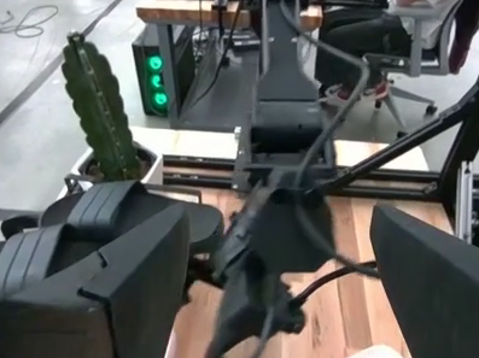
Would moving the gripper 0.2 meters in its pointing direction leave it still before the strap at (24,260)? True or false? true
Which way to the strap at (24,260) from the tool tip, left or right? left
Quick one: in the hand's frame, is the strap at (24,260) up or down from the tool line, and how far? 0.198 meters down
